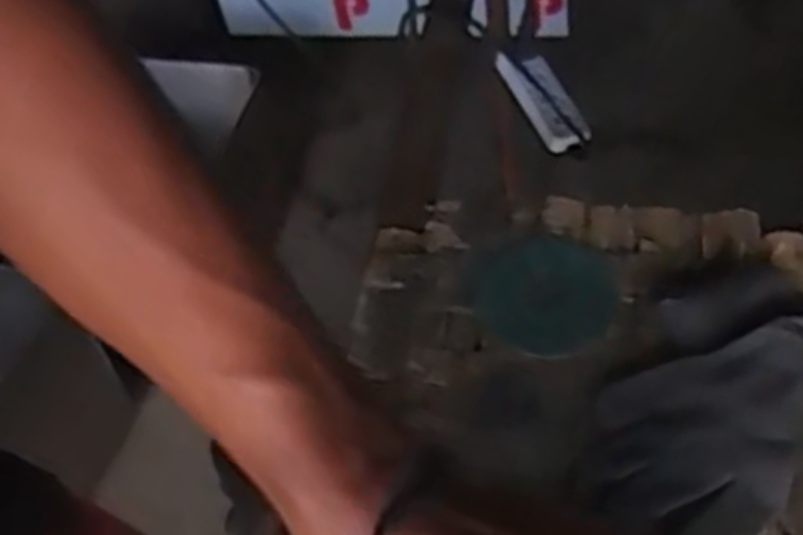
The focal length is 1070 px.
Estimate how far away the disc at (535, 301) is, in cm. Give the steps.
Edges: (466, 294), (622, 293)
Actual size ≈ 9.8 cm
Size in the image = √((622 − 466)² + (294 − 293)²) = 156 px
Depth = focal length × actual size / size in the image = 1070 × 9.8 / 156 = 67.2 cm
